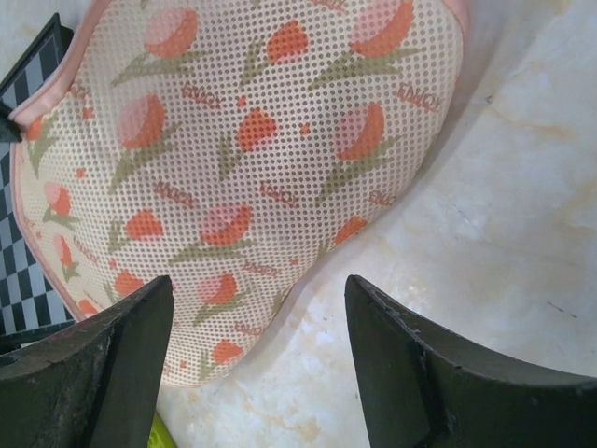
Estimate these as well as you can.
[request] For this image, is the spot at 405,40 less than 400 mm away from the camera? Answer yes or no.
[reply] yes
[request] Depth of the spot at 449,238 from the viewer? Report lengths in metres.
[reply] 0.210
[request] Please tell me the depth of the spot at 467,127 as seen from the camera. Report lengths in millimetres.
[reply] 203
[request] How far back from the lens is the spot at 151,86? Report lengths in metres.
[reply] 0.195
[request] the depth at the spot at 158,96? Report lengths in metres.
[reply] 0.196
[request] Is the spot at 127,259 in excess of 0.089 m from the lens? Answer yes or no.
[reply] yes
